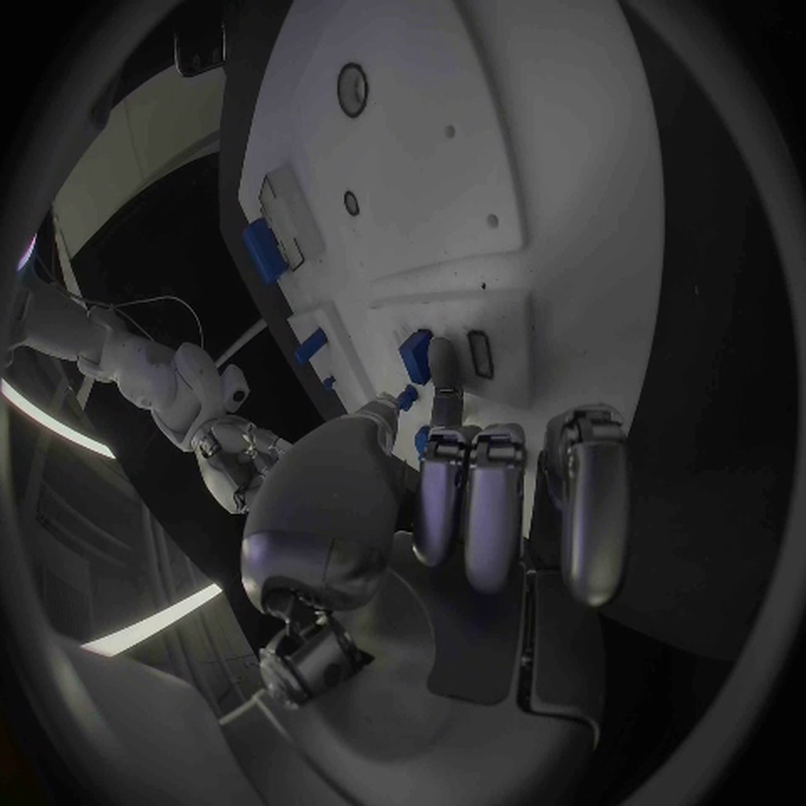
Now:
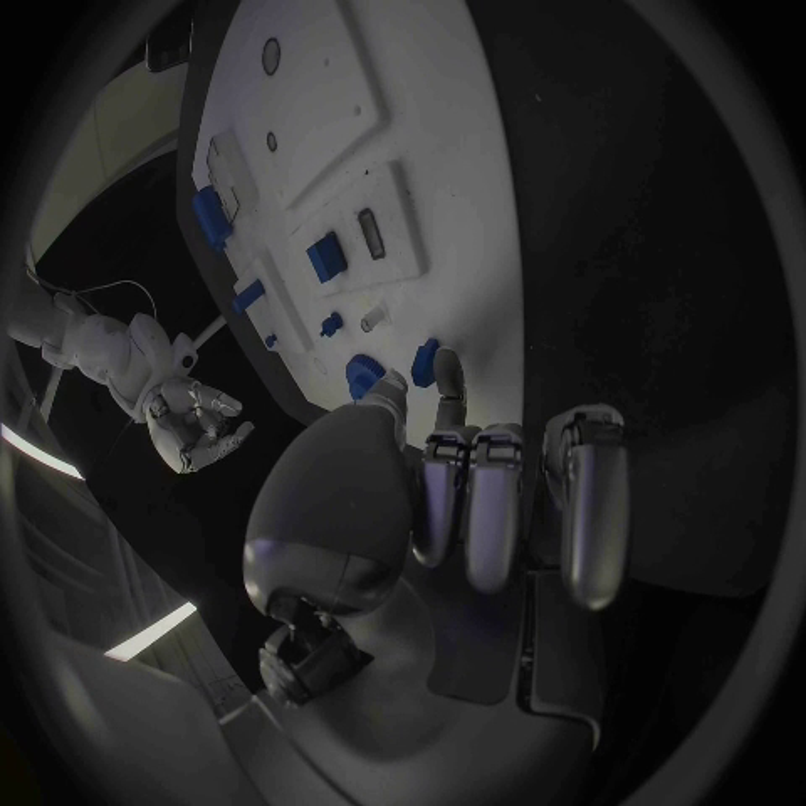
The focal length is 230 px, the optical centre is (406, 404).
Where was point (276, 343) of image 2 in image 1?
[334, 384]
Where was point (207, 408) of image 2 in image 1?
[263, 452]
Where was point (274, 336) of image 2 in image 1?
[333, 378]
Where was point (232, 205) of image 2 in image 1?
[294, 255]
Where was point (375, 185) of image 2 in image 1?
[498, 314]
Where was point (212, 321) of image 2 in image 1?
[252, 325]
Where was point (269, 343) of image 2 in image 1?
[327, 383]
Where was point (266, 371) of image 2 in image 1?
[312, 390]
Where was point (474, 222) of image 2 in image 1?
[595, 382]
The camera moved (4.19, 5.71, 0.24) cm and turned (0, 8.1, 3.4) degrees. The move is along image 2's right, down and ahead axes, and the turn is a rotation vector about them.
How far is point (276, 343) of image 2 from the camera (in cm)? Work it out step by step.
In image 1: (334, 384)
Lens distortion: too large to triangulate
Depth by eye ~ 30.3 cm
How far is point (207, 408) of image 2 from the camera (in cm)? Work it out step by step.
In image 1: (263, 452)
Lens distortion: too large to triangulate
Depth by eye ~ 24.1 cm
